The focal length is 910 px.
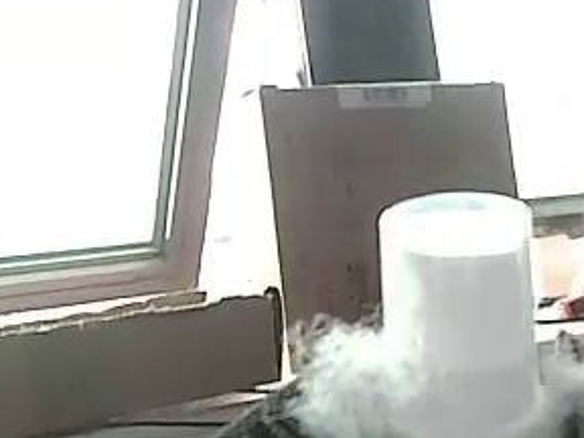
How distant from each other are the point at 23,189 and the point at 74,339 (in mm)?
562

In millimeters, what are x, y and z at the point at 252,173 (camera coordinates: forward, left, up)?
(625, 26, 31)

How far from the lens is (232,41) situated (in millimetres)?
979

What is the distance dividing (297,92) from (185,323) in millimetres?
190

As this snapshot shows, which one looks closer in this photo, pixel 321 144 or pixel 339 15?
pixel 321 144

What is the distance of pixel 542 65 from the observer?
1.21 meters

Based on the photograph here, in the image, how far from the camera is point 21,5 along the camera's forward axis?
91.4 cm

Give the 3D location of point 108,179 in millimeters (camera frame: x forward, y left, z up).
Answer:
(1020, 193, 42)

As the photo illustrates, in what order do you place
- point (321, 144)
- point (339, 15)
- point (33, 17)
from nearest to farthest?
point (321, 144), point (339, 15), point (33, 17)

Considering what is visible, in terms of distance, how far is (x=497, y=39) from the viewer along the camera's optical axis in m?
1.16

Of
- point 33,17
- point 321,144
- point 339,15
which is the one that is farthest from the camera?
point 33,17

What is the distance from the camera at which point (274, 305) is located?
1.608 ft

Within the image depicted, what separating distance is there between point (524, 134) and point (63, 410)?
952 mm

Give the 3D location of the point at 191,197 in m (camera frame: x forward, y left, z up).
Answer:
(1.033, 0.109, 0.023)

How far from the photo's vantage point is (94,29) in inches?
37.41

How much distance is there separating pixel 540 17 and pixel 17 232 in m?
0.68

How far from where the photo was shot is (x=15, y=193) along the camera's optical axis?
98.5 cm

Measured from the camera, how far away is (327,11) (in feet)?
2.49

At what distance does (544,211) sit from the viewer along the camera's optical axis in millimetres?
1320

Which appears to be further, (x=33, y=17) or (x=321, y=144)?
(x=33, y=17)

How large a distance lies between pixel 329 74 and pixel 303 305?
0.24 metres

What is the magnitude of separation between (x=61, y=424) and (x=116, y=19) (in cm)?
58.2
